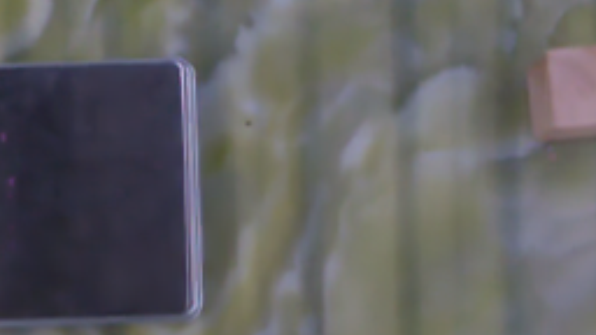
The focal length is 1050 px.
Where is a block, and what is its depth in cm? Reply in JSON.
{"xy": [583, 94], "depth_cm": 39.8}
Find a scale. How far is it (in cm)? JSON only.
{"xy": [43, 194], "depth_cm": 41.9}
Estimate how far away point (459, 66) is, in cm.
43.0
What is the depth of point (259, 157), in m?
0.43
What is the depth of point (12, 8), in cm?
43.8
